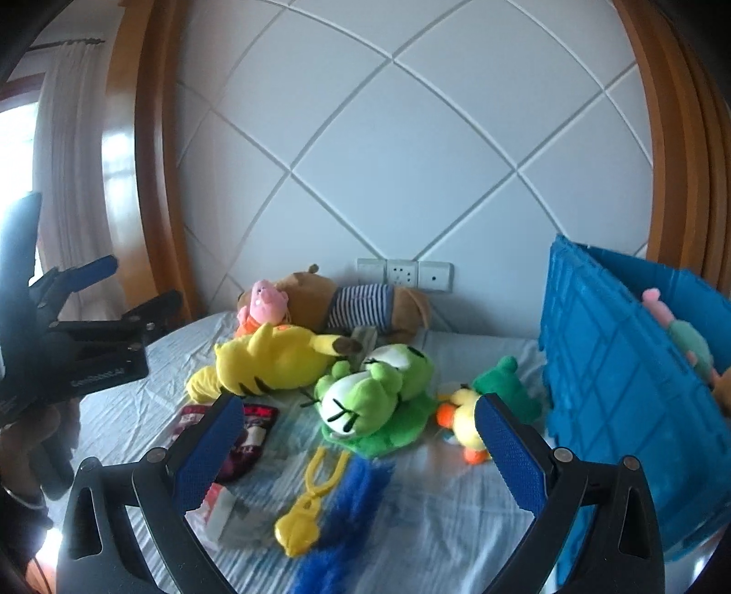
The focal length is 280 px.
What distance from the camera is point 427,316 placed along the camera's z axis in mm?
646

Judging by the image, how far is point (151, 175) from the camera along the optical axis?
671 millimetres

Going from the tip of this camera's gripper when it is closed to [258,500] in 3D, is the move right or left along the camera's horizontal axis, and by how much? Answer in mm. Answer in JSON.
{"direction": "left", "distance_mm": 149}

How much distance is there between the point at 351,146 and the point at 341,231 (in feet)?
0.76

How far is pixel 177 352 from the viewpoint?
2.217 feet

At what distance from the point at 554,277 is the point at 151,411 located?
0.86 metres

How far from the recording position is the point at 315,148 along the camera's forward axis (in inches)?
25.35

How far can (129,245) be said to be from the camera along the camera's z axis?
0.78m

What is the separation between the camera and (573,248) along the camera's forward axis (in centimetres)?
35.5

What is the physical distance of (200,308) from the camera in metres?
0.94

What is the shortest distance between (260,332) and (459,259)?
1.657ft

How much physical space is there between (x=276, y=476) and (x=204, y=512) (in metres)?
0.14

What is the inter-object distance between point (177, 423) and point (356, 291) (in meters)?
0.51

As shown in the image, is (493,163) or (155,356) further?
(155,356)

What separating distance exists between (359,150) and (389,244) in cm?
26.0

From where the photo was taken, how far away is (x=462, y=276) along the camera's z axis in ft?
2.28

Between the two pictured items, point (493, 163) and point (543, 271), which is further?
point (543, 271)

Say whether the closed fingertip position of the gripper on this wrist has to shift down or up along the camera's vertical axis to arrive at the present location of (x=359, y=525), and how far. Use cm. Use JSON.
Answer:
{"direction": "down", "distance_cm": 23.3}

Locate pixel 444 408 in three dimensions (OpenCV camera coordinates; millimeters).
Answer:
(131, 150, 406)

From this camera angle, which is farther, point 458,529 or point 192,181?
point 192,181

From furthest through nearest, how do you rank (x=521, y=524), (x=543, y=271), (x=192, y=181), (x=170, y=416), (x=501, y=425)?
(x=192, y=181), (x=543, y=271), (x=170, y=416), (x=521, y=524), (x=501, y=425)

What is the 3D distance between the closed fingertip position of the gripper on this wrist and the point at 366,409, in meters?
0.26

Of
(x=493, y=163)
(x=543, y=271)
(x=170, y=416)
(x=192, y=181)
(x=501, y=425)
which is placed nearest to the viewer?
(x=501, y=425)

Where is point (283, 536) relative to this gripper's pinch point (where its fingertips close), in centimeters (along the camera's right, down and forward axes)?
(-8.9, 22.2, 11.1)

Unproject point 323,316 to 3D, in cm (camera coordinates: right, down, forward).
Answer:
(-8.8, 1.1, 66.5)

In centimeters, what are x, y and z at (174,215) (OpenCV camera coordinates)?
(-61.8, -32.1, 75.0)

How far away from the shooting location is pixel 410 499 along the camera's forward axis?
32.3 cm
